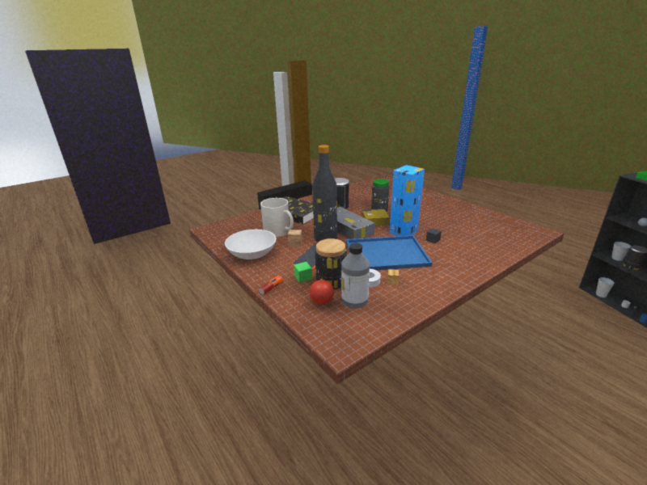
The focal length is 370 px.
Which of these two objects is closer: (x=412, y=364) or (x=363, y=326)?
(x=363, y=326)

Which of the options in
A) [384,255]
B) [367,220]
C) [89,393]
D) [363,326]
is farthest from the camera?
[89,393]

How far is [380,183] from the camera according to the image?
4.345 ft

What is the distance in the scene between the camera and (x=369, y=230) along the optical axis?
3.966ft

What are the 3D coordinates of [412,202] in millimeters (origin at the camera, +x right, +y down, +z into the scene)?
(279, -125, 1155)

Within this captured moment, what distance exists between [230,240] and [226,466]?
2.666 ft

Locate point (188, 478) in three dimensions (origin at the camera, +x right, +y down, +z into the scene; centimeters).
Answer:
(-46.4, 80.8, 126.7)

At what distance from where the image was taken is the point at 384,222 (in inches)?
50.78

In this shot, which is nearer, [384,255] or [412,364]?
[384,255]

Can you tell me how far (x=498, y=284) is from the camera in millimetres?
2236

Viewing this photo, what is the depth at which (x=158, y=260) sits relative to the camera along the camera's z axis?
2.59 meters

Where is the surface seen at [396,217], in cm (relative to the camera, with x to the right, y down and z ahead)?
(23.6, -8.2, 119.4)

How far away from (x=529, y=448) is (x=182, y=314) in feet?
5.66

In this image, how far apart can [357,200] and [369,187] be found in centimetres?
16.7

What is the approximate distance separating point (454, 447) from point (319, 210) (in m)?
1.00

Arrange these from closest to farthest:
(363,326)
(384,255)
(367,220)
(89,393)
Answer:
(363,326) → (384,255) → (367,220) → (89,393)

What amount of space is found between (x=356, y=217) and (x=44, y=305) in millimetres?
2003

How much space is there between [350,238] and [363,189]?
485mm

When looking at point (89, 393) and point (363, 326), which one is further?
point (89, 393)

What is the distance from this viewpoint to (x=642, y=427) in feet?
4.58

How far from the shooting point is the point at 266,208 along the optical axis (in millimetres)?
1194

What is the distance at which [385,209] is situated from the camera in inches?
54.06

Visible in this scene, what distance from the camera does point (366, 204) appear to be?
1473 mm
